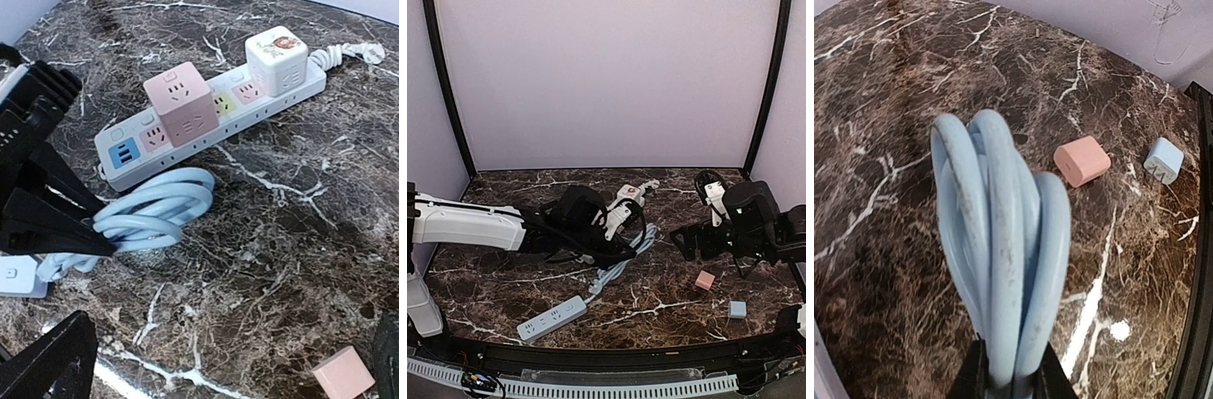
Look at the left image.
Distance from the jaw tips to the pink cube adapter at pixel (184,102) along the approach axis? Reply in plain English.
The approach-axis offset between the TCP and the pink cube adapter at pixel (184,102) is 25.6 centimetres.
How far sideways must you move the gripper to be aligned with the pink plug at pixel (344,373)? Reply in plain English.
Relative to the jaws, the side-to-side position of the pink plug at pixel (344,373) is 9.4 centimetres to the right.
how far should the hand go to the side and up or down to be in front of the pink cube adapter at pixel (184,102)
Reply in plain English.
You point straight at the pink cube adapter at pixel (184,102) after moving 5.1 centimetres to the left and 0.8 centimetres up.
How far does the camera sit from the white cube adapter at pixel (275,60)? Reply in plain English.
The depth of the white cube adapter at pixel (275,60) is 34.1 centimetres.
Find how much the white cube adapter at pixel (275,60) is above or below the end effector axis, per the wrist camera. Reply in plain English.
From the hand camera's perspective, the white cube adapter at pixel (275,60) is offset from the gripper centerline by 4.5 centimetres up.
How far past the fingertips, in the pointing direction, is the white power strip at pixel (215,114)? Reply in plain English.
The forward distance from the fingertips along the gripper's axis to the white power strip at pixel (215,114) is 28.6 centimetres.
